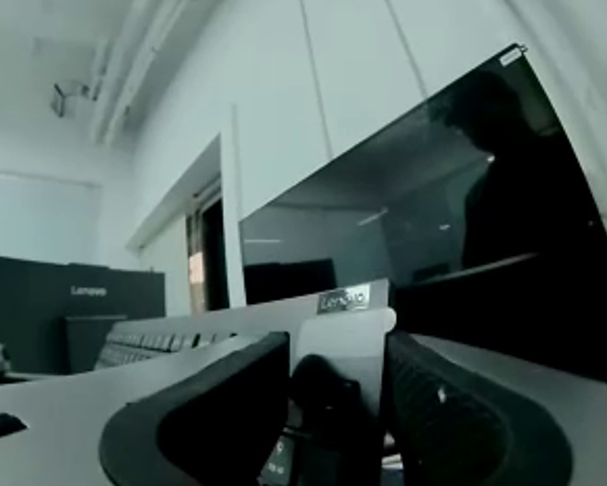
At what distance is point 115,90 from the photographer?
2.240m

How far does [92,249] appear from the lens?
275.1cm

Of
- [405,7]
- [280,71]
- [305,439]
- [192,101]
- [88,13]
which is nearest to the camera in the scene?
[305,439]

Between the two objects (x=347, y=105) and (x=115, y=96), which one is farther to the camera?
(x=115, y=96)

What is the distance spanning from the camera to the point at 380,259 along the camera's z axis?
38.8 centimetres

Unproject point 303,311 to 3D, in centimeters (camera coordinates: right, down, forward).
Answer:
(0.0, 2.7, 12.6)

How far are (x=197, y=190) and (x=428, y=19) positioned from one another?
1.606 meters

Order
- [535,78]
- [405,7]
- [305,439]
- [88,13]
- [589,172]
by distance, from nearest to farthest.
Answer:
[305,439] < [535,78] < [589,172] < [405,7] < [88,13]

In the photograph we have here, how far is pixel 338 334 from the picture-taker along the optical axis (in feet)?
0.374

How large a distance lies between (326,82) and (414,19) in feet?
1.015

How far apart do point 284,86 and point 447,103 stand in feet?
2.658

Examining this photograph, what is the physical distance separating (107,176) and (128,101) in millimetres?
918

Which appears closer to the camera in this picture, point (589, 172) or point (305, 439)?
point (305, 439)

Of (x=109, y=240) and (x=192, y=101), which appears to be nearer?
(x=192, y=101)

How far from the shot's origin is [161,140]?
7.006 ft

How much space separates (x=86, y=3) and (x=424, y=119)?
3323 mm

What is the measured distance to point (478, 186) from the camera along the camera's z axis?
28.3cm

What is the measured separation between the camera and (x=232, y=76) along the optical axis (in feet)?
4.270

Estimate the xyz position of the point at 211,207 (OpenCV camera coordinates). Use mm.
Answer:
(-558, -204, 1877)

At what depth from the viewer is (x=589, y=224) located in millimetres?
204

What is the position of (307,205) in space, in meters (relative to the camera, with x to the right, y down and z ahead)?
(0.007, -0.060, 0.507)

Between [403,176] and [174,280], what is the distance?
83.95 inches

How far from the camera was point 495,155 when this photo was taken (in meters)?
0.266
